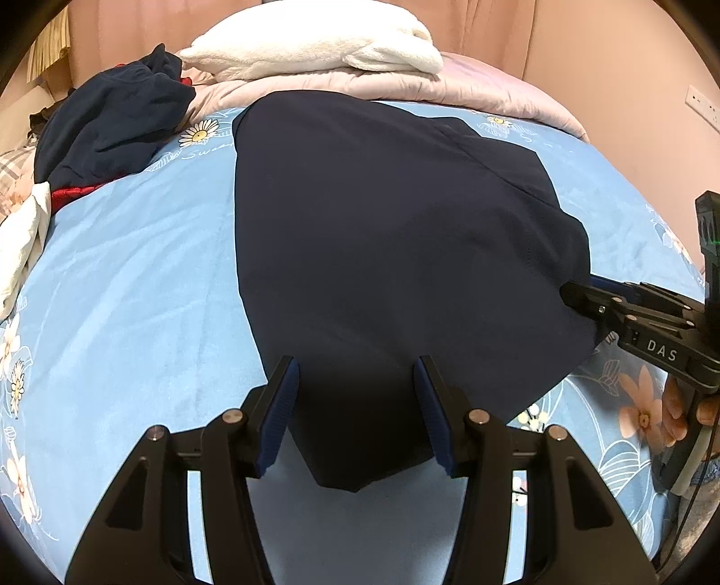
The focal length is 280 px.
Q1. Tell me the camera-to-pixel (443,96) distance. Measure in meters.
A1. 0.440 m

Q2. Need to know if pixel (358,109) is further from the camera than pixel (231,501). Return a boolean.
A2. true

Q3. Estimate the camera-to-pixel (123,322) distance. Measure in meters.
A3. 0.156 m

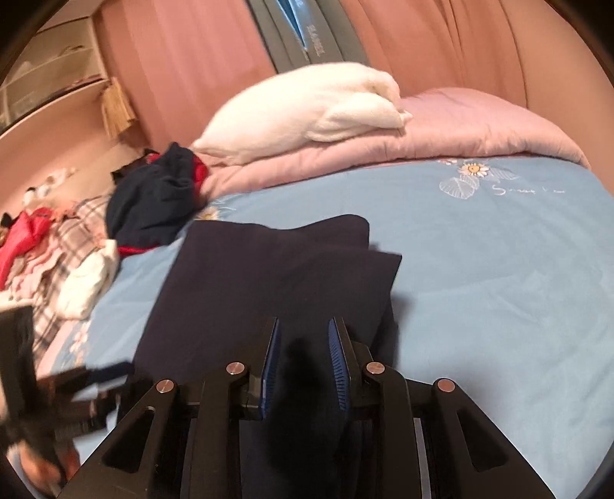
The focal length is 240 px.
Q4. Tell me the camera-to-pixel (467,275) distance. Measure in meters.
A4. 0.192 m

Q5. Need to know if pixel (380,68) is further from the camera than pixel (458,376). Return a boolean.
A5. true

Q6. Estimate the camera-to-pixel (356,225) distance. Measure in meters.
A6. 0.233 m

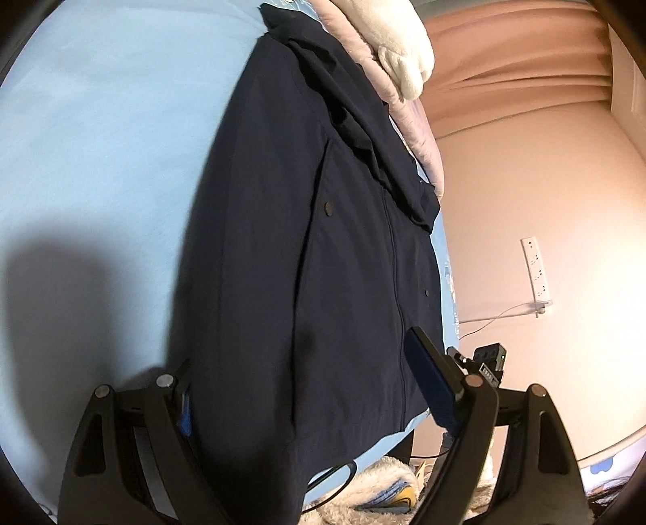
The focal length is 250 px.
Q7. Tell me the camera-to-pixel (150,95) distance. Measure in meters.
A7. 0.102 m

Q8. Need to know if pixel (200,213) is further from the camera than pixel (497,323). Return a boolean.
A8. false

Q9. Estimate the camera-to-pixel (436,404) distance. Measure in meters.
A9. 0.074 m

